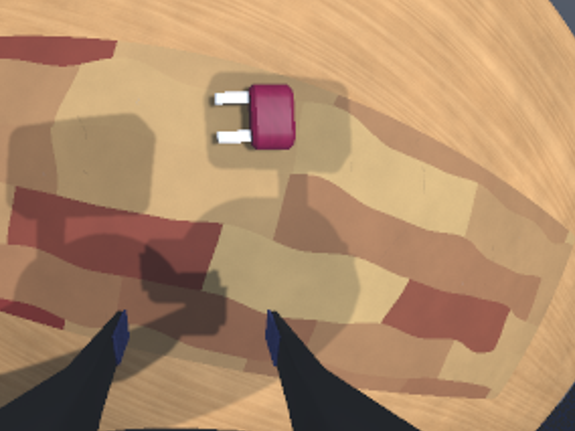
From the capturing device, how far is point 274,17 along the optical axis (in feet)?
0.609

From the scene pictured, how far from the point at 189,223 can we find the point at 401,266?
151 millimetres

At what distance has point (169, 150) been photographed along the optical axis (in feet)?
0.617

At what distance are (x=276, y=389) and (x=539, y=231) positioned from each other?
0.920 feet

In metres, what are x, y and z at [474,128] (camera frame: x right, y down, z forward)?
(0.143, -0.069, 0.229)

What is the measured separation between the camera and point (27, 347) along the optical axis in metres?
0.190

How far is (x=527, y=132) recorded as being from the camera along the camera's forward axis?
242mm

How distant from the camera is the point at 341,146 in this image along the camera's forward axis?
0.210m

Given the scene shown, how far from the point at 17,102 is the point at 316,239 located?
213 mm

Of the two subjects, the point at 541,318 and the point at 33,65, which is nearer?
the point at 33,65

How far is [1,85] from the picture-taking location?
15.2cm

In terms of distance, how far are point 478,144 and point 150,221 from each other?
0.791ft

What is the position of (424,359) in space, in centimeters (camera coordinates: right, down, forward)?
(12.6, 11.7, 26.5)

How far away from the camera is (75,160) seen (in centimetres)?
17.6

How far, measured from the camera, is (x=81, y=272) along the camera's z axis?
0.189 metres

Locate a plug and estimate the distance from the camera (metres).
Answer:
[264,114], 0.177 metres
